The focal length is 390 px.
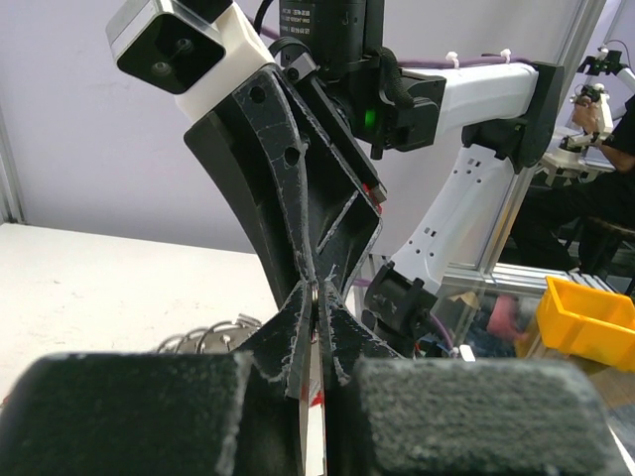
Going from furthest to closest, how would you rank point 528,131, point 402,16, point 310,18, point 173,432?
point 402,16 > point 528,131 > point 310,18 > point 173,432

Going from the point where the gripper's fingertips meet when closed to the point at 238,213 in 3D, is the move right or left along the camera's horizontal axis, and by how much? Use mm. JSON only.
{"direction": "left", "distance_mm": 40}

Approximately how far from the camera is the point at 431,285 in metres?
0.50

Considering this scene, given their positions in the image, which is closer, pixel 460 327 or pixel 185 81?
pixel 185 81

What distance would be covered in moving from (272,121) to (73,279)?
0.61 meters

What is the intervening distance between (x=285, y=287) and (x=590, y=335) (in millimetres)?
636

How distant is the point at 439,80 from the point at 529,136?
0.648 ft

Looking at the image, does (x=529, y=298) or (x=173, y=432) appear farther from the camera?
(x=529, y=298)

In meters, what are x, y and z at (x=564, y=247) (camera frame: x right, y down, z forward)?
(1.064, 0.024, 1.667)

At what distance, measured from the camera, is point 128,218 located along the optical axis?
2.690 feet

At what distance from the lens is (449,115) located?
355 millimetres

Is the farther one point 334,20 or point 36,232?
point 36,232

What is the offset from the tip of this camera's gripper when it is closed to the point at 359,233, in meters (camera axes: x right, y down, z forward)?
(0.022, -0.023, 0.061)

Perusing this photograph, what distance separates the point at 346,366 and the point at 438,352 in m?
0.59

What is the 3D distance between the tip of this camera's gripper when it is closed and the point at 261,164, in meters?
0.08

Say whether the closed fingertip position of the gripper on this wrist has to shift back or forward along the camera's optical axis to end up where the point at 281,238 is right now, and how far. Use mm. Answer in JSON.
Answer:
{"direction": "forward", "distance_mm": 39}

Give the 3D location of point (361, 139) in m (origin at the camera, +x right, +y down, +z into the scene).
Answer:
(0.035, -0.081, 0.308)

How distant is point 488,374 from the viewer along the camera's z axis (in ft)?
0.11

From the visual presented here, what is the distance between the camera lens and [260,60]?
0.19 m

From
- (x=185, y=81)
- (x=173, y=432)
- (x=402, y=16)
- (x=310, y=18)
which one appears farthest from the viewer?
(x=402, y=16)

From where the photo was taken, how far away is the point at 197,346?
0.55 meters

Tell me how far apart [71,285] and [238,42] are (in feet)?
1.95

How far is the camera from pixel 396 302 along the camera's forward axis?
49.5 cm

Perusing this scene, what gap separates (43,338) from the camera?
0.53 meters

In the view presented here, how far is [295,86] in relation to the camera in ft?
0.65

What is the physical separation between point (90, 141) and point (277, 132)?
71.8cm

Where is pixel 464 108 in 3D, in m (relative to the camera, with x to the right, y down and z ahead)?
(0.140, -0.127, 0.369)
